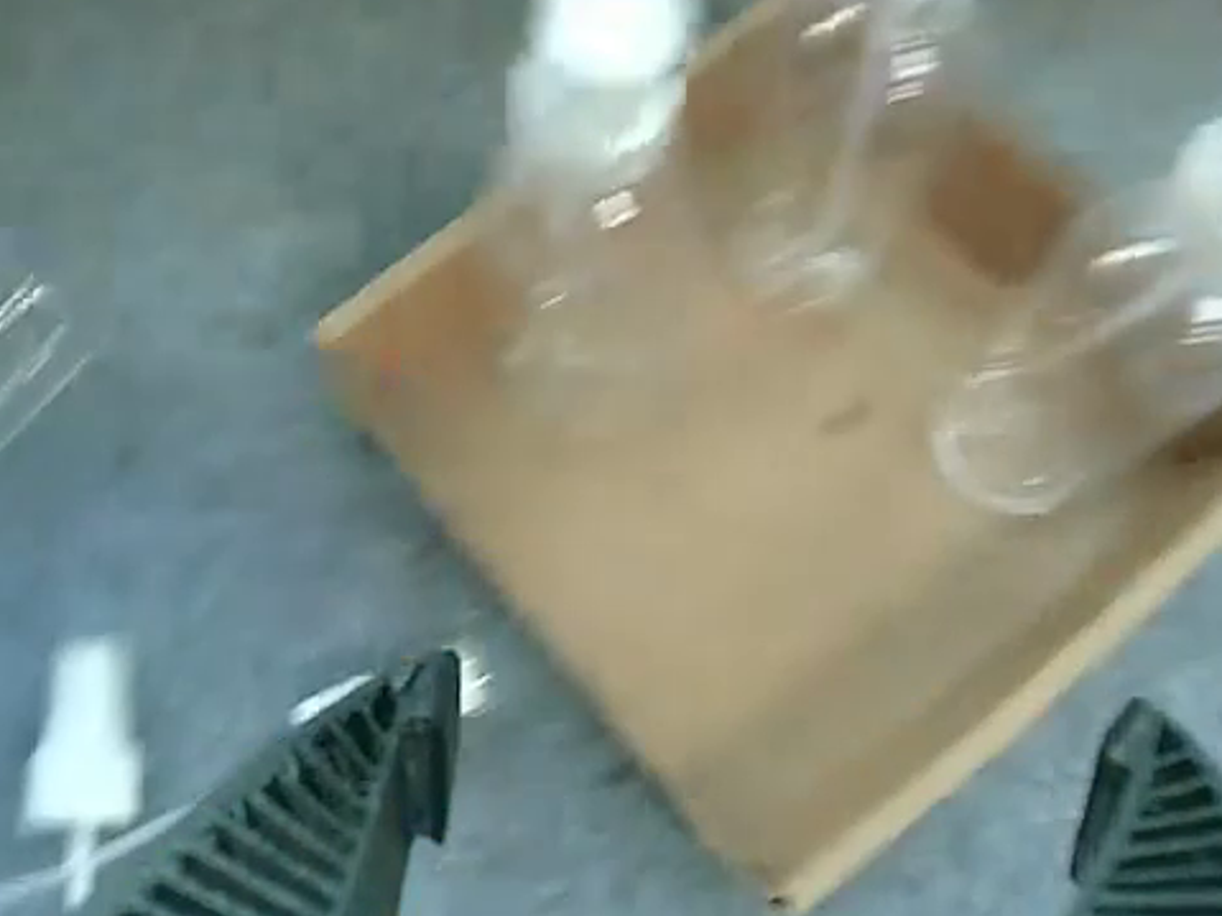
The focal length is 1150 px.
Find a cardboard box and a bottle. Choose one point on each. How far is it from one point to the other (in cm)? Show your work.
Cardboard box: pixel (804, 631), depth: about 27.2 cm
Bottle: pixel (1070, 389), depth: about 28.9 cm
Offset in the image plane: about 9.1 cm
Depth offset = 28.9 - 27.2 = 1.7 cm
Total distance = sqrt(offset in the image plane^2 + depth offset^2) = sqrt(9.1^2 + 1.7^2) = 9.3 cm
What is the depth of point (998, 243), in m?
0.290
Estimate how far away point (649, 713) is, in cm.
26.7
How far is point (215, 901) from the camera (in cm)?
9.2
